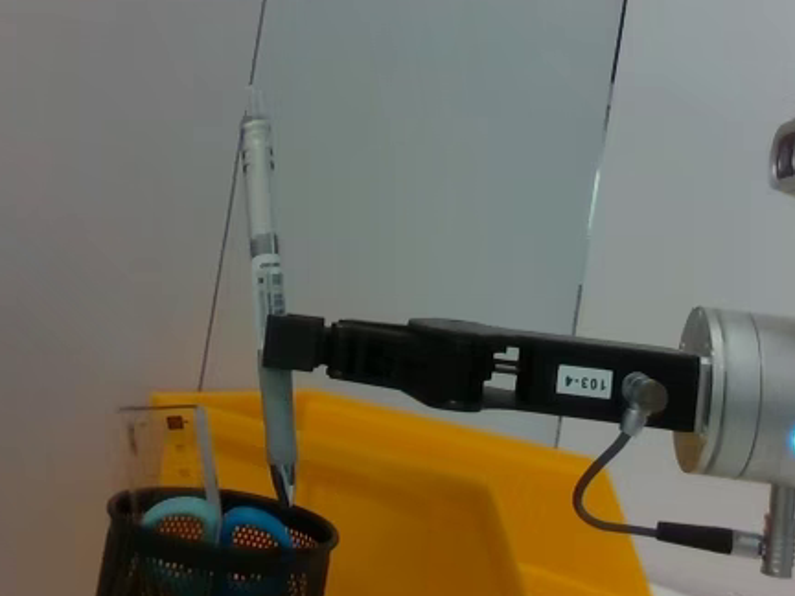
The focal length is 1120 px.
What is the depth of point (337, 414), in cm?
64.1
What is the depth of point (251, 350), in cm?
62.2
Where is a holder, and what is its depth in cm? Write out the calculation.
Pixel: (214, 584)
Edge pixels: (110, 522), (330, 555)
Span in the image = √((330 - 110)² + (555 - 522)²) = 222 px
True span ≈ 7.5 cm
Distance from the camera = focal length × true span / span in the image = 1120 × 7.5 / 222 = 37.8 cm
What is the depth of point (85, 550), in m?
0.545
